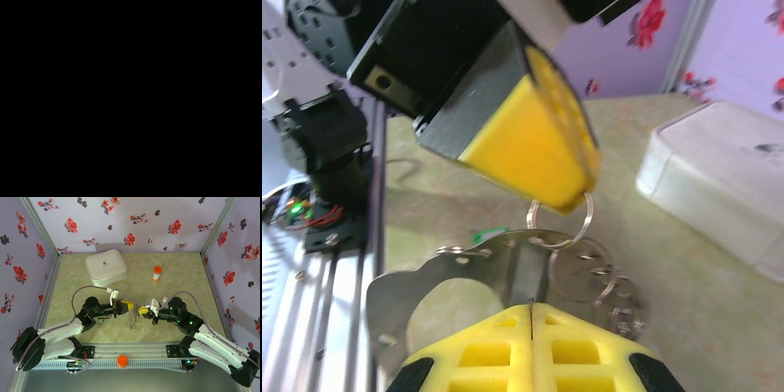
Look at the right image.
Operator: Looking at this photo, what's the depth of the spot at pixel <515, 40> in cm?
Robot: 10.9 centimeters or so.
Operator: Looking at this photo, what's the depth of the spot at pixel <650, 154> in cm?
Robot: 46.4 centimeters or so.
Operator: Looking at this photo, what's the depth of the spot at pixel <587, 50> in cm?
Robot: 75.0 centimeters or so.
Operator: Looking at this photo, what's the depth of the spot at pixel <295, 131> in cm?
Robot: 32.6 centimeters or so.
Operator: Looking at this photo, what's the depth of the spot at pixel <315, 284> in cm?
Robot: 34.7 centimeters or so.
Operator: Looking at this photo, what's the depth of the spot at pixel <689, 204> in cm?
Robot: 43.1 centimeters or so.
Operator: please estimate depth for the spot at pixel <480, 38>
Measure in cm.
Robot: Around 13.1 centimeters.
